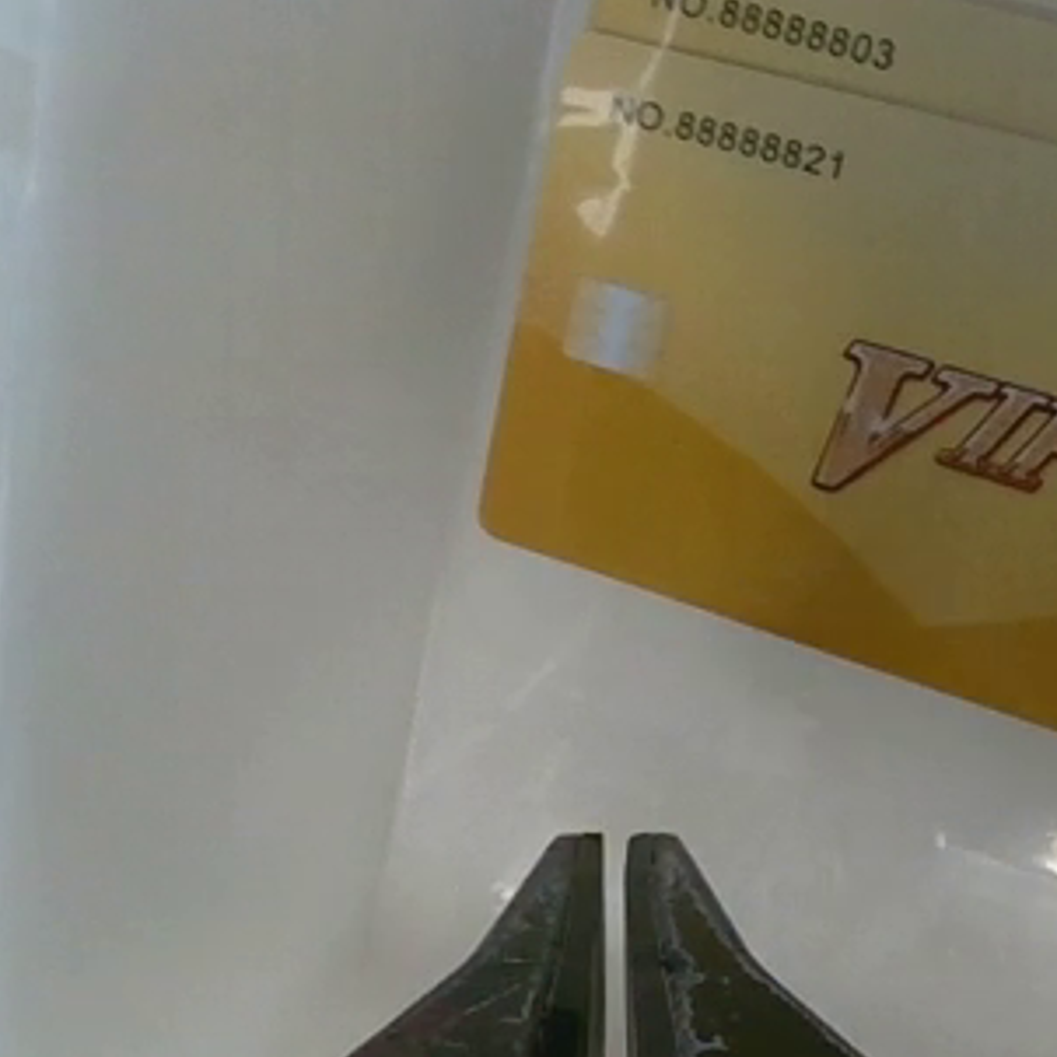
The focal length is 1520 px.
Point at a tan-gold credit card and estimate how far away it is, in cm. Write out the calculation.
Pixel: (957, 393)
Edges: (887, 671), (1021, 134)
Size in the image = √((1021 − 887)² + (671 − 134)²) = 553 px
Actual size ≈ 5.5 cm
Distance from the camera = focal length × actual size / size in the image = 1520 × 5.5 / 553 = 15.1 cm
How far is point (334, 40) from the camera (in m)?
0.130
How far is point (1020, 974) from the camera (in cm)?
18.2
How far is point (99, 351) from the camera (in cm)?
12.1
